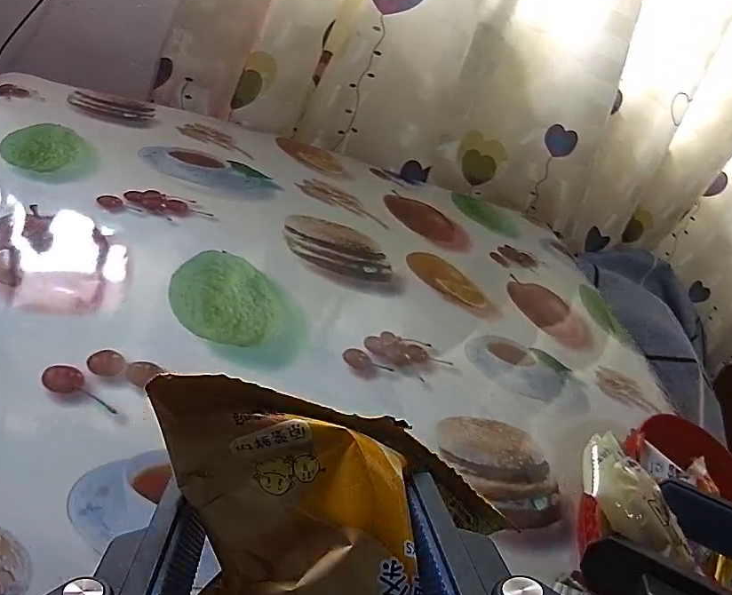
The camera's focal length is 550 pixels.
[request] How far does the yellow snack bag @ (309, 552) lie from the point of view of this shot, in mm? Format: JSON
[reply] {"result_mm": 91}
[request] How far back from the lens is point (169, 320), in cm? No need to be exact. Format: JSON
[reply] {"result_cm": 28}
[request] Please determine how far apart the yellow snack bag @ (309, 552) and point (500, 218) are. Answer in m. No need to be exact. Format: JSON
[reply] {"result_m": 0.59}
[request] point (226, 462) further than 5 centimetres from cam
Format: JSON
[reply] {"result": true}
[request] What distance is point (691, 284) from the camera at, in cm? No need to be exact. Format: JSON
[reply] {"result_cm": 88}
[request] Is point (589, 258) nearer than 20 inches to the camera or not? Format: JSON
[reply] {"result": false}
